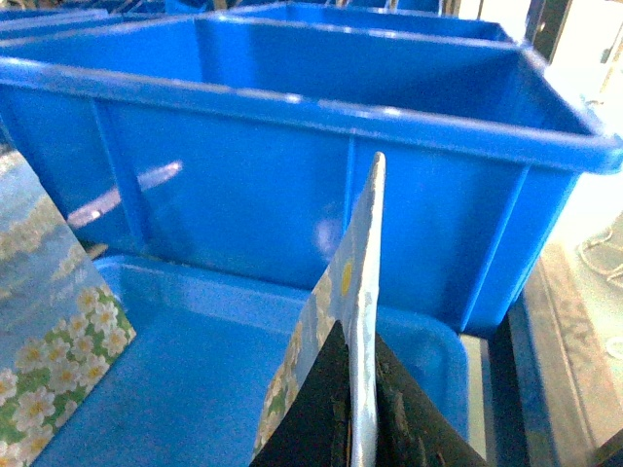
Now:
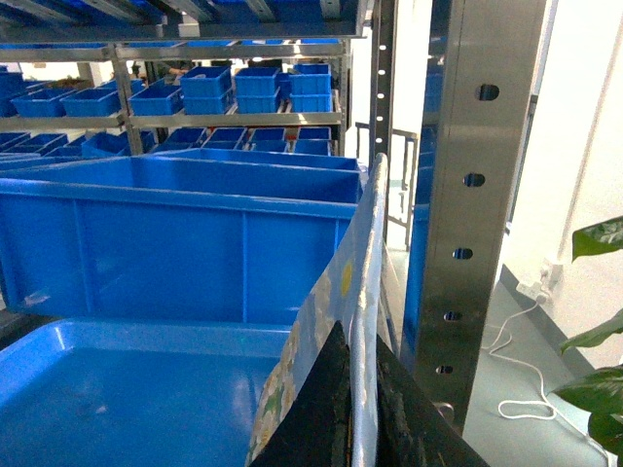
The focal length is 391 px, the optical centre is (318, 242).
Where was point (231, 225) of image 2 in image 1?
[326, 156]
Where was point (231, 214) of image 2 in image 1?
[328, 138]
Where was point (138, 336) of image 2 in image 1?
[195, 293]
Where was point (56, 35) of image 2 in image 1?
out of view
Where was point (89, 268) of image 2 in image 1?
[129, 196]
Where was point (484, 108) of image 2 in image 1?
out of view
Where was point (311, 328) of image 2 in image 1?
moved
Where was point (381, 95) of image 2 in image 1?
out of view
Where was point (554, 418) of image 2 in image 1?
out of view
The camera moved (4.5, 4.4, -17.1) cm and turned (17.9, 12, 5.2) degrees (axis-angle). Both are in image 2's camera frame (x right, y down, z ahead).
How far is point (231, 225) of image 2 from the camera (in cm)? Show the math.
Same point in image 1: (326, 156)
Lens distortion: small
Without the rotation = (326, 156) rotated by (-17.9, -12, -5.2) degrees = (241, 283)
Parallax in y = 283 - 225 = 58 px
Pixels from centre = 283 - 242 = 41 px
Depth = (focal length * move down - pixels from centre * move ahead) / parallax = (391 * 4.4 - 41 * (-17.1)) / 58 = (1720.4 - (-701.1)) / 58 = 2421.5 / 58 = 41.8 cm
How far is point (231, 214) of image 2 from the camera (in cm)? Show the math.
Same point in image 1: (328, 138)
Lens distortion: small
Without the rotation = (328, 138) rotated by (-17.9, -12, -5.2) degrees = (242, 265)
Parallax in y = 265 - 214 = 51 px
Pixels from centre = 265 - 242 = 23 px
Depth = (focal length * move down - pixels from centre * move ahead) / parallax = (391 * 4.4 - 23 * (-17.1)) / 51 = (1720.4 - (-393.3)) / 51 = 2113.7 / 51 = 41.4 cm
